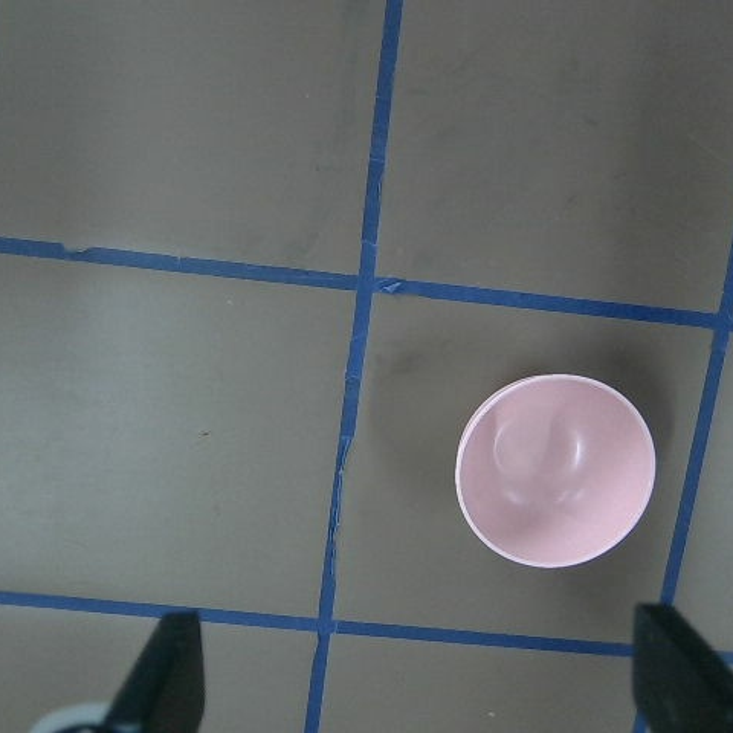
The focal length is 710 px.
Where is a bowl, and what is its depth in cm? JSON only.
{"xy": [556, 461], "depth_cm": 47.4}
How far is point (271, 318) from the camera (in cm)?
45.3
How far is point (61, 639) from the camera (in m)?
0.49
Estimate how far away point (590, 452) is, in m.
0.46
